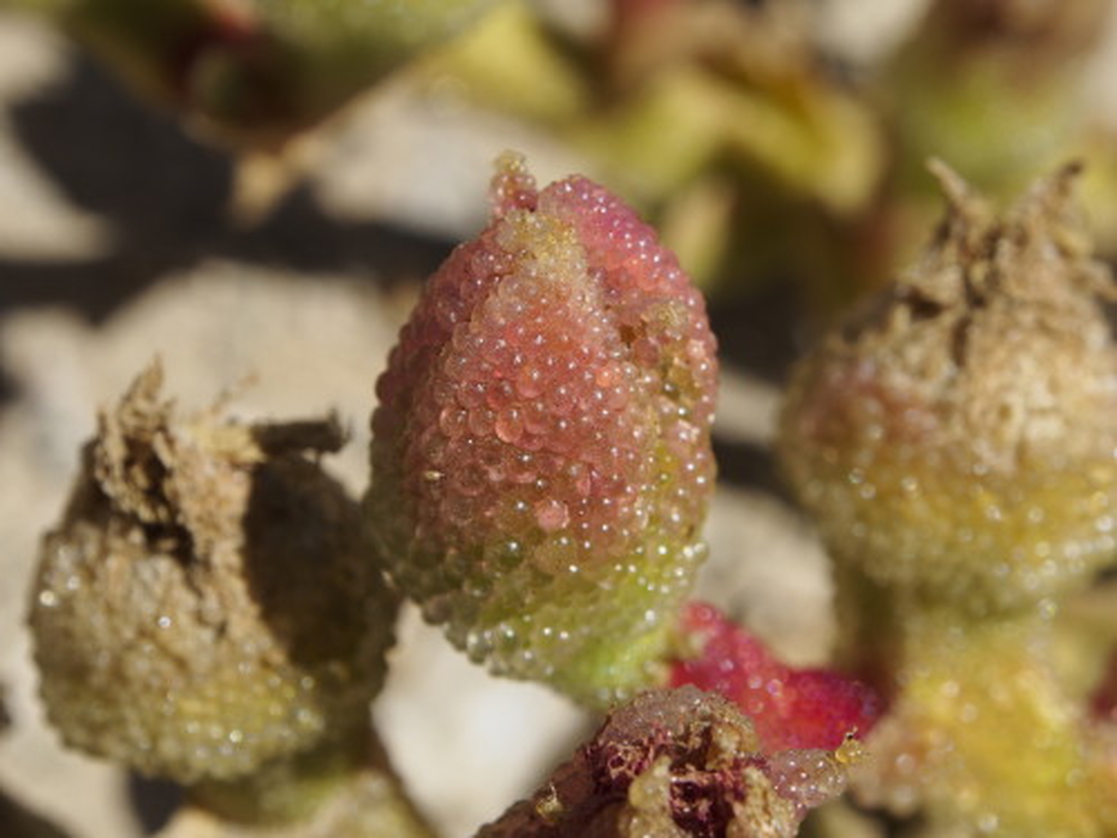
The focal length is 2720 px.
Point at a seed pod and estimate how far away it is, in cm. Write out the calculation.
Pixel: (548, 439)
Edges: (543, 680), (557, 184)
Size in pixels = √((557 − 543)² + (680 − 184)²) = 496 px
Actual size ≈ 1.1 cm
Distance = focal length × actual size / size in pixels = 2720 × 1.1 / 496 = 6.0 cm
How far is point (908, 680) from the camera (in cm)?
7.6
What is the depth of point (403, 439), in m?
0.061
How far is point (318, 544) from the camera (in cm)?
6.6
